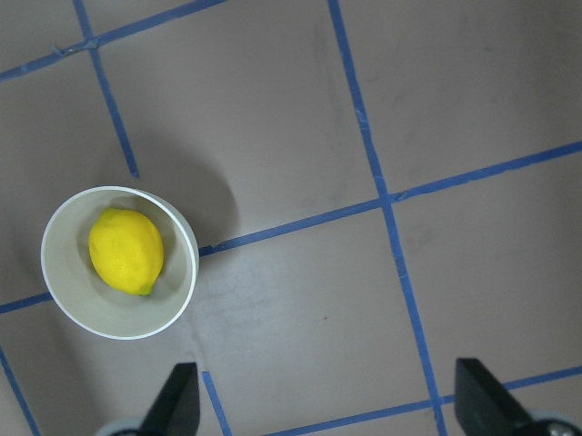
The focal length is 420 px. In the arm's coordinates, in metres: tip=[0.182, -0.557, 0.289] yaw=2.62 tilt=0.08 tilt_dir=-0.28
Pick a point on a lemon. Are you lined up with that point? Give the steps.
Lemon: pixel (125, 247)
Spot straight below the gripper: (327, 236)
Offset right in the picture ≈ -0.191 m
Offset up in the picture ≈ 0.002 m
Picture right, in the arm's axes = (cos(yaw), sin(yaw)) = (cos(2.62), sin(2.62)) = (-0.867, 0.498)
Picture up, in the arm's axes = (-sin(yaw), cos(yaw)) = (-0.498, -0.867)
Move = offset right · picture right + offset up · picture up = -0.191 · (-0.867, 0.498) + 0.002 · (-0.498, -0.867) = (0.165, -0.097) m
Goal = tip + move = (0.182, -0.557) + (0.165, -0.097) = (0.347, -0.654) m
Length of the move = √(0.165² + (-0.097)²) = 0.191 m
Lined up (within 0.02 m)? 0.191 ≥ 0.02, so no
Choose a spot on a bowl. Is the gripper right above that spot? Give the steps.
Bowl: pixel (112, 313)
Spot straight below the gripper: (327, 236)
Offset right in the picture ≈ -0.220 m
Offset up in the picture ≈ -0.070 m
Picture right, in the arm's axes = (cos(yaw), sin(yaw)) = (cos(2.62), sin(2.62)) = (-0.867, 0.498)
Picture up, in the arm's axes = (-sin(yaw), cos(yaw)) = (-0.498, -0.867)
Move = offset right · picture right + offset up · picture up = -0.220 · (-0.867, 0.498) + (-0.070) · (-0.498, -0.867) = (0.226, -0.049) m
Goal = tip + move = (0.182, -0.557) + (0.226, -0.049) = (0.408, -0.606) m
Length of the move = √(0.226² + (-0.049)²) = 0.231 m
Lined up (within 0.02 m)? 0.231 ≥ 0.02, so no
